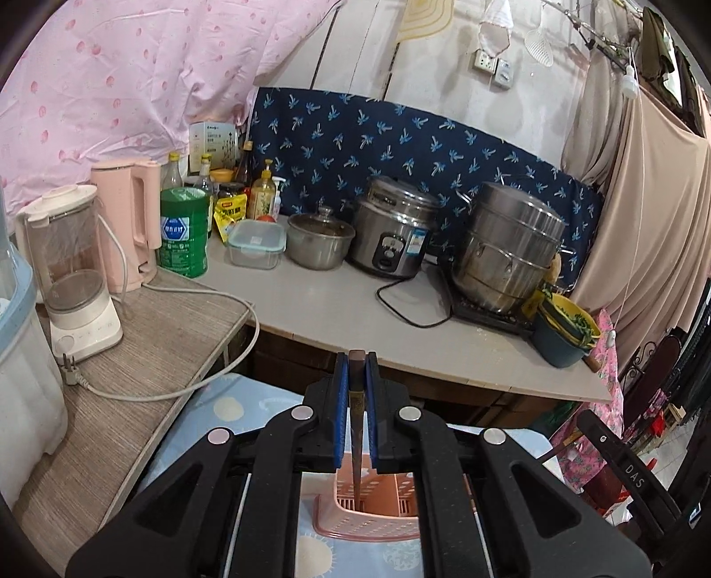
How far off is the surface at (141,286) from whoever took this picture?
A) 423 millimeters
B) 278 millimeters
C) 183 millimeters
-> A) 423 millimeters
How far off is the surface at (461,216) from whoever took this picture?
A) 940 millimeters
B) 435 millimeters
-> A) 940 millimeters
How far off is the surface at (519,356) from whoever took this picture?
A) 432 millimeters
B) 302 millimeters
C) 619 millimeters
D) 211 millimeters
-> C) 619 millimeters
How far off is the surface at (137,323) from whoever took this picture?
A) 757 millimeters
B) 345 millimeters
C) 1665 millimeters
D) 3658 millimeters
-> B) 345 millimeters
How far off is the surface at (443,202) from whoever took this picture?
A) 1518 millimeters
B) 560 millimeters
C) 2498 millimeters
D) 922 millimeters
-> D) 922 millimeters
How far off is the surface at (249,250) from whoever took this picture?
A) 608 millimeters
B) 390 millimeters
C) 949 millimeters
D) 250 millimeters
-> A) 608 millimeters
